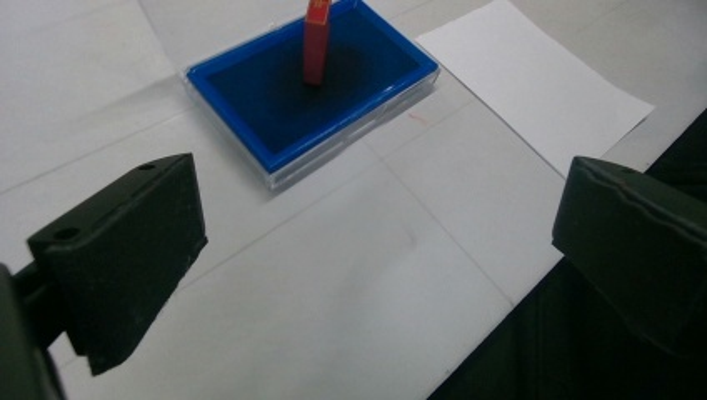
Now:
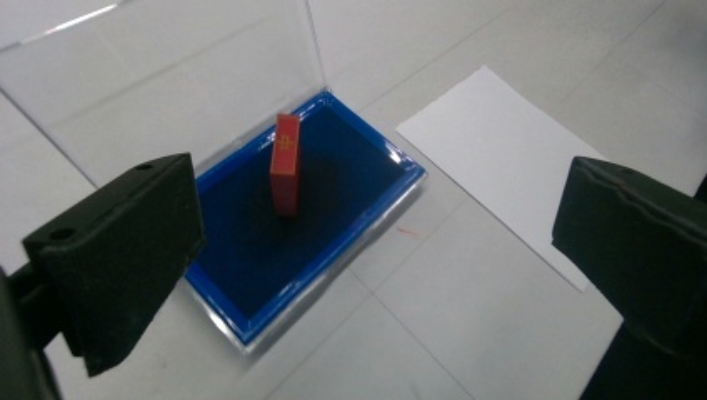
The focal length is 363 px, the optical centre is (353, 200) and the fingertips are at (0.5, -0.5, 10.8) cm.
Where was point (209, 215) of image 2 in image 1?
[246, 77]
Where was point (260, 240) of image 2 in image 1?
[288, 100]
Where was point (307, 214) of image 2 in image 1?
[330, 85]
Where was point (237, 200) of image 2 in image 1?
[271, 69]
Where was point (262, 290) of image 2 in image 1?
[286, 136]
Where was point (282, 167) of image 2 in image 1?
[315, 17]
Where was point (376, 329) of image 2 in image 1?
[382, 186]
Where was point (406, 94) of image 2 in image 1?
[427, 12]
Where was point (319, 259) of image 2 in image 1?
[338, 119]
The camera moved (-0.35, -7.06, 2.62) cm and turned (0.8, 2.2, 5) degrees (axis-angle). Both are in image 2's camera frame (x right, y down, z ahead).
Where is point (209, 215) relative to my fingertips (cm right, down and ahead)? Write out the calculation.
In image 1: (246, 77)
Lens distortion: small
With the camera's turn undone = (246, 77) rotated by (-0.8, -2.2, -5) degrees = (221, 92)
Parallax in y = 92 − 215 = -123 px
Pixels from centre = 92 − 200 = -108 px
Depth = (focal length × move down − pixels from centre × move ahead) ÷ parallax = (363 × (-7.06) − (-108) × 2.62) ÷ (-123) = (-2562.78 − (-282.96)) ÷ (-123) = -2279.82 ÷ (-123) = 18.5 cm
Right of the camera = (x − centre x) × depth ÷ focal length = (209 − 353) × 18.5 ÷ 363 = -7.3 cm
Down from the camera = (y − centre y) × depth ÷ focal length = (215 − 200) × 18.5 ÷ 363 = 0.8 cm
From the fingertips = (right, down, depth) − fingertips = (-7.3, 0.8, 18.5) − (0.5, -0.5, 10.8) = (-7.8, 1.3, 7.7) cm
Between the fingers? no
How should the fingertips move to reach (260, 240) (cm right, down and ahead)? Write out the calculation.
In image 1: (288, 100)
Lens distortion: small
With the camera's turn undone = (288, 100) rotated by (-0.8, -2.2, -5) degrees = (265, 111)
Parallax in y = 111 − 240 = -129 px
Pixels from centre = 111 − 200 = -89 px
Depth = (focal length × move down − pixels from centre × move ahead) ÷ parallax = (363 × (-7.06) − (-89) × 2.62) ÷ (-129) = (-2562.78 − (-233.18)) ÷ (-129) = -2329.6 ÷ (-129) = 18.1 cm
Right of the camera = (x − centre x) × depth ÷ focal length = (260 − 353) × 18.1 ÷ 363 = -4.6 cm
Down from the camera = (y − centre y) × depth ÷ focal length = (240 − 200) × 18.1 ÷ 363 = 2.0 cm
From the fingertips = (right, down, depth) − fingertips = (-4.6, 2.0, 18.1) − (0.5, -0.5, 10.8) = (-5.1, 2.5, 7.3) cm
Between the fingers? no
